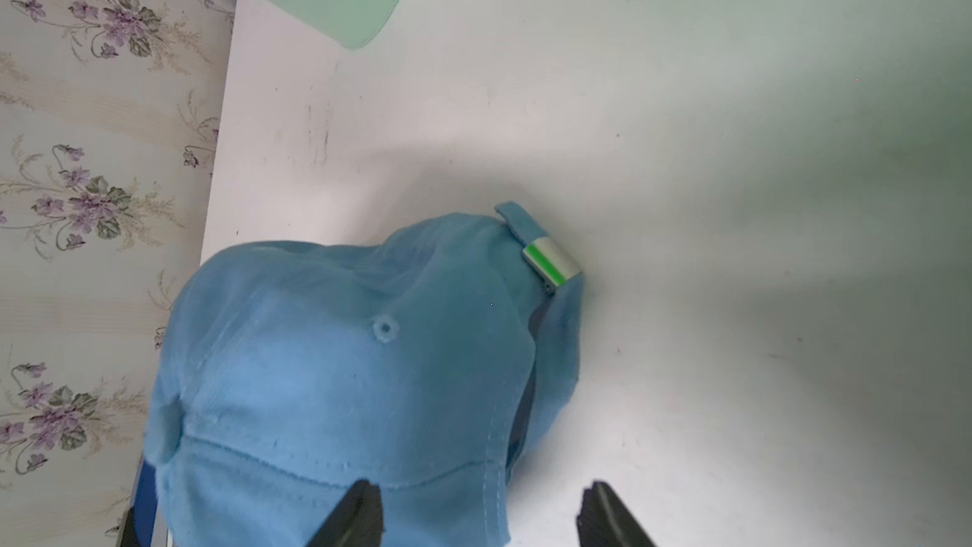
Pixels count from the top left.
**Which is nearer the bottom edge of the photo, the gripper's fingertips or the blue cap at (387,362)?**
the gripper's fingertips

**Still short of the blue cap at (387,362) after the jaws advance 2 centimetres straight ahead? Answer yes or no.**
yes

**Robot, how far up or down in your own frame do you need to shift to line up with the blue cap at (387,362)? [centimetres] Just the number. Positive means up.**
1.2

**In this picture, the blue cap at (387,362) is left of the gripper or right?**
left

